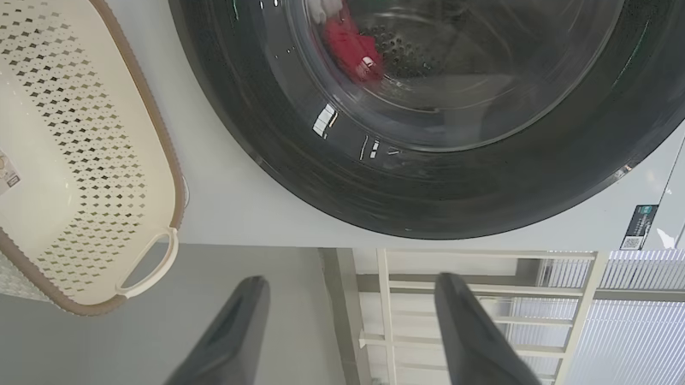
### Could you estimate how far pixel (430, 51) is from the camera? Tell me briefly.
The range from the camera to pixel (430, 51) is 0.491m.

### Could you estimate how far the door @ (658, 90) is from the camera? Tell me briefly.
The range from the camera to the door @ (658, 90) is 0.358m.

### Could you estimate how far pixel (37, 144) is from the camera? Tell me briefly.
The range from the camera to pixel (37, 144) is 0.494m.

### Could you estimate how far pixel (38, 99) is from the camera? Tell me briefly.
The range from the camera to pixel (38, 99) is 0.484m.

